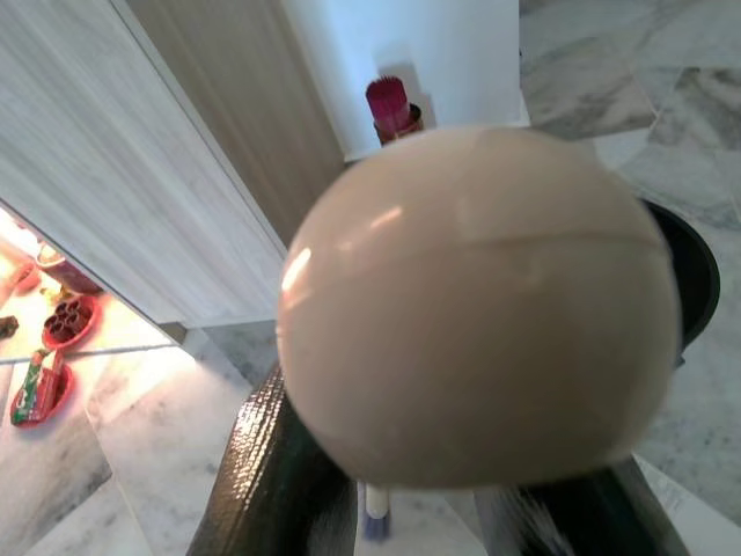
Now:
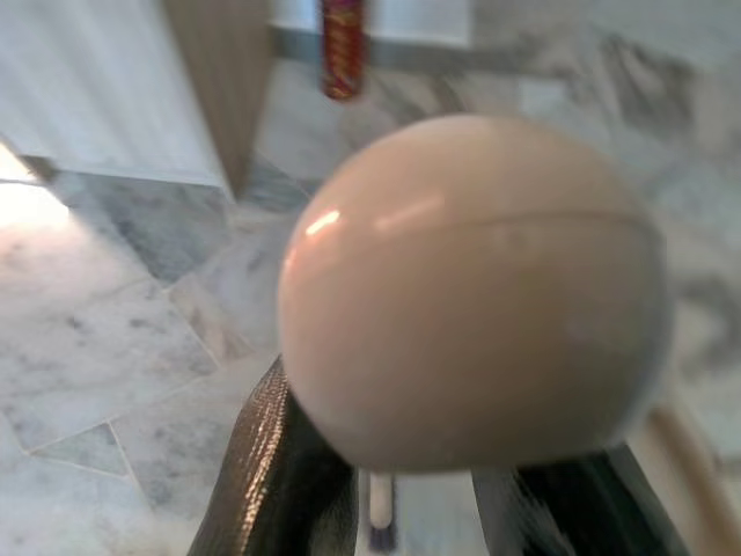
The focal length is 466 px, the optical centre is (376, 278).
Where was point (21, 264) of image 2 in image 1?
[165, 420]
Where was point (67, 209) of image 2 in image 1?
[197, 362]
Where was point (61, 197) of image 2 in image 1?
[192, 352]
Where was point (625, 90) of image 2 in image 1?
[716, 117]
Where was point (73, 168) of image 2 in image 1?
[198, 325]
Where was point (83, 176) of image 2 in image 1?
[207, 330]
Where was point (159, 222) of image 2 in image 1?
[273, 359]
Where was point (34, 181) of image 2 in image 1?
[170, 343]
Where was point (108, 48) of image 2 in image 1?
[208, 222]
